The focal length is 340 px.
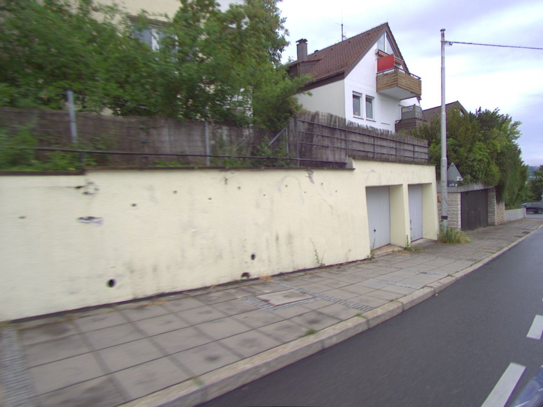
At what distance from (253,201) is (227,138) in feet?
4.17

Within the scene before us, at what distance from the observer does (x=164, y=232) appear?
5.00m

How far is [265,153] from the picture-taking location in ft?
22.6

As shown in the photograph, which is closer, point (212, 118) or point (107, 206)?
point (107, 206)

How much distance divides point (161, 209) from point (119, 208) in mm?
589

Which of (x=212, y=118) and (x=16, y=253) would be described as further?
(x=212, y=118)

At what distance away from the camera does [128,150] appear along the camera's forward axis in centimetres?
515

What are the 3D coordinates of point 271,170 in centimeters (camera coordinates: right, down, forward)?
(1, -61, 648)

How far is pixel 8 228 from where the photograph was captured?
152 inches

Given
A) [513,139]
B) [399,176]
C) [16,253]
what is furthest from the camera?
[513,139]

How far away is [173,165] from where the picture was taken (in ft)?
16.5

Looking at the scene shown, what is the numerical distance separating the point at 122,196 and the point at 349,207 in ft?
17.9

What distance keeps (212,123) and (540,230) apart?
21.2m

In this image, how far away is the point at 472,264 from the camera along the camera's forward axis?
330 inches

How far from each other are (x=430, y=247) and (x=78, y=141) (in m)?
10.8

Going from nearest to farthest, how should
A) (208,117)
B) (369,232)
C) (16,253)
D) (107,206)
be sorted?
(16,253) < (107,206) < (208,117) < (369,232)

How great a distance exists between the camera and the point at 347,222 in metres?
8.32

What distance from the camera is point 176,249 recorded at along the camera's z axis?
5.12 m

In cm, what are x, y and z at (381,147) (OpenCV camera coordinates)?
(344, -170, 1038)

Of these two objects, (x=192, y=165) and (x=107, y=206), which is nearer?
(x=107, y=206)

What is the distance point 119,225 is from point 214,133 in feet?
7.93

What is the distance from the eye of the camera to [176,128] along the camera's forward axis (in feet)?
18.5

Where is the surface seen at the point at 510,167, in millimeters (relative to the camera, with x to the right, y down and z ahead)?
(19290, -2776, 26580)
